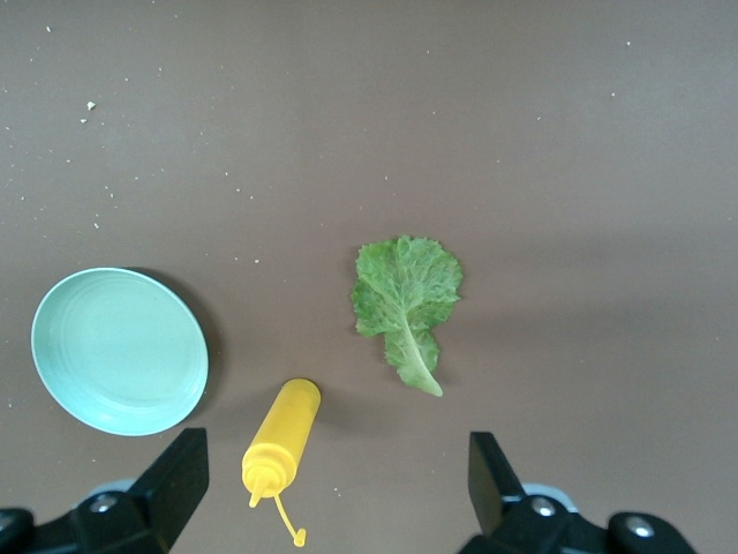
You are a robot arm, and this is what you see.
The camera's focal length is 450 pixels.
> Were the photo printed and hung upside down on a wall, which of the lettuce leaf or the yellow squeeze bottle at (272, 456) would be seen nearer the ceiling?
the yellow squeeze bottle
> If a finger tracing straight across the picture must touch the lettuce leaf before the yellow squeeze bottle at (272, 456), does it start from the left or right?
right
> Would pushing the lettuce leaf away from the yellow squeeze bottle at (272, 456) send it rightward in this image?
yes
